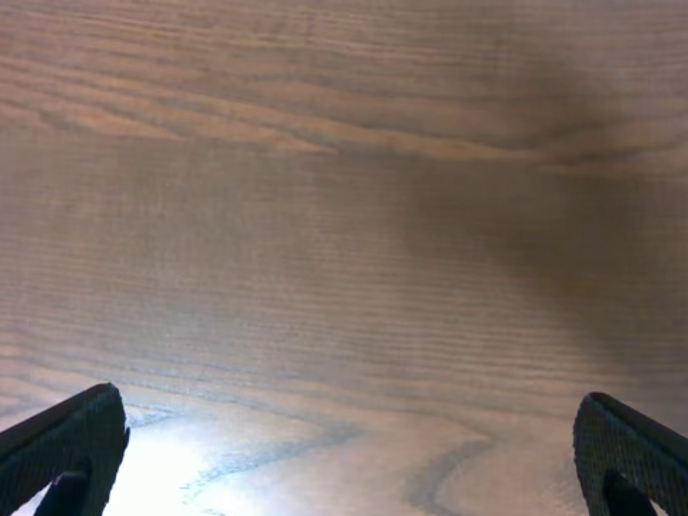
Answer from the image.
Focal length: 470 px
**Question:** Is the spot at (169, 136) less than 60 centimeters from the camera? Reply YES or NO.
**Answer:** YES

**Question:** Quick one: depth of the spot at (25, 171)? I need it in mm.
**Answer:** 312 millimeters

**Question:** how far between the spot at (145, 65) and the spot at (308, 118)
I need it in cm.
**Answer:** 12.5 centimeters

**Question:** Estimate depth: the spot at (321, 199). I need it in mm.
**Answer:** 312 millimeters

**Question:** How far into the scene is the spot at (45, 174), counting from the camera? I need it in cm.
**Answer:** 31.2 centimeters

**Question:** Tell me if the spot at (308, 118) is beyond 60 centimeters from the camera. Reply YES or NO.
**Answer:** NO

